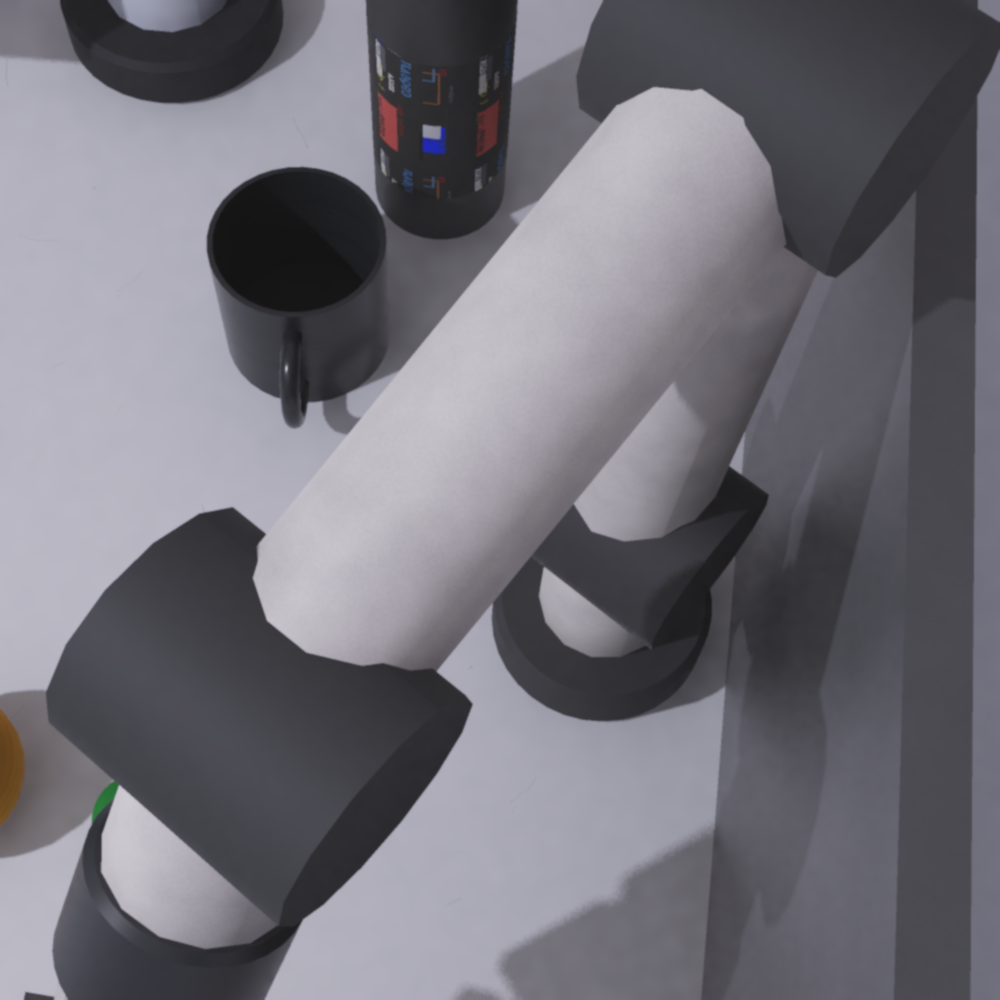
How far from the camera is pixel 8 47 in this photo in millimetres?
962

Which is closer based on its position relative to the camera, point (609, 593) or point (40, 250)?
point (609, 593)

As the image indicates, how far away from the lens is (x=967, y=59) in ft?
1.40

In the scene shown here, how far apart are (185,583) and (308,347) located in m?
0.39

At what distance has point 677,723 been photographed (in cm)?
80.0

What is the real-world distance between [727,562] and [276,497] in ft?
0.85

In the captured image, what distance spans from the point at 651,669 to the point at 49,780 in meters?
0.30

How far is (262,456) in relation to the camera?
85.3 centimetres

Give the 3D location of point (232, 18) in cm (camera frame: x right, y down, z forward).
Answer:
(-15.8, -28.4, 93.4)

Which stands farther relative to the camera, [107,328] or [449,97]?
[107,328]

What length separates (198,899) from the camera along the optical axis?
46.6cm

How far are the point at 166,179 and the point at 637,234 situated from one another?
55.8cm

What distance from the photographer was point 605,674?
77.3cm

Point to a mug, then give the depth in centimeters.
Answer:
(301, 267), 90.0 centimeters

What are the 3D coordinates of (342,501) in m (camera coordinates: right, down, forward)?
(-0.044, 0.000, 0.439)

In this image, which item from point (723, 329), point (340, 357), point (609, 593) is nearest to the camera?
point (723, 329)

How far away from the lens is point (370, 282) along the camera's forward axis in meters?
0.80

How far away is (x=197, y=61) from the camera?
0.92 metres
